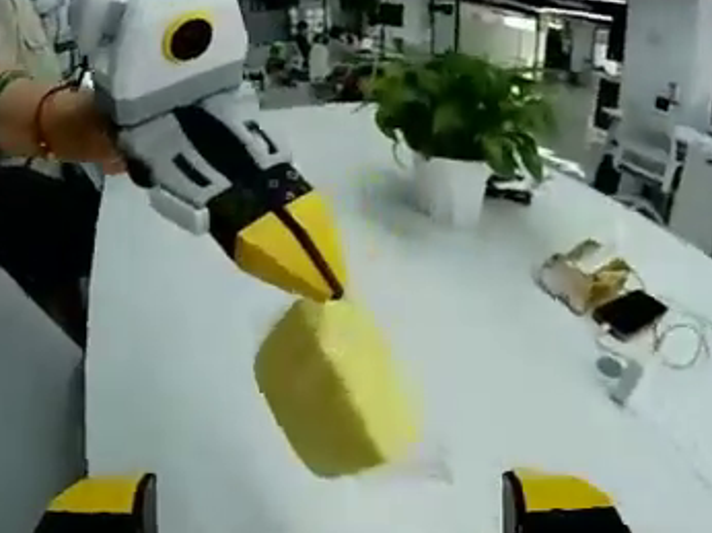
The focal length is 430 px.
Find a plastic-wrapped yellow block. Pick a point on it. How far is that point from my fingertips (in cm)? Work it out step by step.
Where the fingertips would meet: pixel (364, 464), depth: about 12.8 cm
Plastic-wrapped yellow block: pixel (328, 377), depth: about 19.2 cm
Ahead = object depth - fingertip depth = 19.2 - 12.8 = 6.4 cm
Right of the fingertips: about -1.1 cm
Down from the fingertips: about -1.5 cm
Straight-line distance = sqrt(ahead^2 + right^2 + down^2) = sqrt(6.4^2 + (-1.1)^2 + (-1.5)^2) = 6.7 cm
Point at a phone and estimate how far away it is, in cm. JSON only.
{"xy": [634, 309], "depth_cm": 54.1}
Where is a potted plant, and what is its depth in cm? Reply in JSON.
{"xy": [474, 118], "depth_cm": 66.3}
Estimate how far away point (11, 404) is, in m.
0.347
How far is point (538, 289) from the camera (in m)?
0.615
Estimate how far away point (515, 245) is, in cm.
73.0
